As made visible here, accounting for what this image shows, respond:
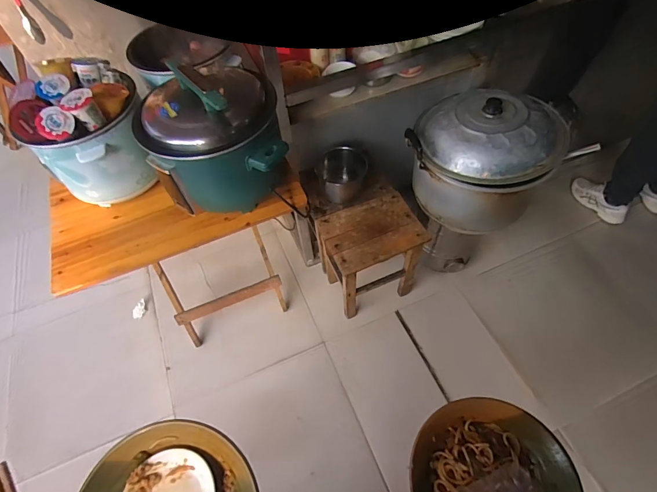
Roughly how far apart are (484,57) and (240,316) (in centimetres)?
129.7

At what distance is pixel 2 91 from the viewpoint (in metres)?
1.995

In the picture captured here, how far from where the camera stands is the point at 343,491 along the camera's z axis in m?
1.185

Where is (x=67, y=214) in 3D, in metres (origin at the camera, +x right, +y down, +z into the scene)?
(-0.714, -0.086, 1.033)

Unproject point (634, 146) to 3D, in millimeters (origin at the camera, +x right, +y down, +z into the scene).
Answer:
(1279, -416, 1581)

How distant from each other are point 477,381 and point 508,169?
92.6 centimetres

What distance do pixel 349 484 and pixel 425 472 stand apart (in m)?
0.866

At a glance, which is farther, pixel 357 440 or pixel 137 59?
pixel 357 440

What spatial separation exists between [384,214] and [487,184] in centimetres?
34.8

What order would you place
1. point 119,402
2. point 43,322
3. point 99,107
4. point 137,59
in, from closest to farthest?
point 99,107
point 137,59
point 119,402
point 43,322

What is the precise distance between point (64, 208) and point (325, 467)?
1109 millimetres

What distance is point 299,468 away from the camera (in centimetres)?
124.3

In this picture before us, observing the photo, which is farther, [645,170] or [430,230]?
[645,170]

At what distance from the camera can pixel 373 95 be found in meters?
1.167

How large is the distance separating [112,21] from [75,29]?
13.8 cm

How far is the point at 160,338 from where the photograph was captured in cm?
150.2

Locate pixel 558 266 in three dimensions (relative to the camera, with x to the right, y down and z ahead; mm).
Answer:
(996, 89, 1637)

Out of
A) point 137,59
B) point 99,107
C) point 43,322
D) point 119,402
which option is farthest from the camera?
point 43,322

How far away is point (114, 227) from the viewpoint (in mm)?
1011

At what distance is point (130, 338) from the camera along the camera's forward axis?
61.15 inches

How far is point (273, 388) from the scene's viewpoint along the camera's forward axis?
1.387m

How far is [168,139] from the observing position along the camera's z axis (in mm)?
853

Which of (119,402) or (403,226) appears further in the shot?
(119,402)
